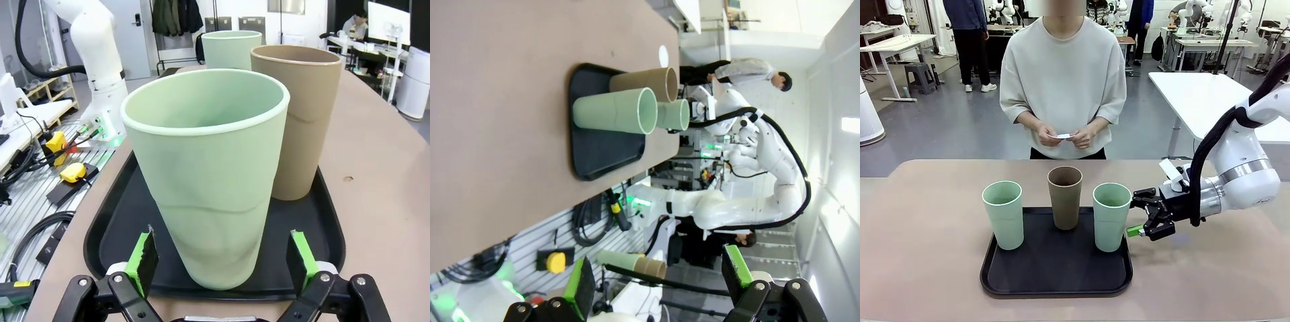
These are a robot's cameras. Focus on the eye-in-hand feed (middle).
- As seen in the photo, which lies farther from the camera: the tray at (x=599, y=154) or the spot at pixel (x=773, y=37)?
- Farther: the spot at pixel (x=773, y=37)
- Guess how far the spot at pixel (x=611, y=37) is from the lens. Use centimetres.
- Close to 58.0 centimetres.
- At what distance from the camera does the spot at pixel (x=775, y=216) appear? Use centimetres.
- About 85.6 centimetres from the camera.
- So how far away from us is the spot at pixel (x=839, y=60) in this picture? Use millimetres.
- The depth is 2460 millimetres.
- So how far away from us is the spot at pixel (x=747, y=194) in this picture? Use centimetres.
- It's roughly 251.3 centimetres from the lens.
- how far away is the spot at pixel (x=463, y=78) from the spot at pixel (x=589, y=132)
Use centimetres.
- ~31.6 centimetres
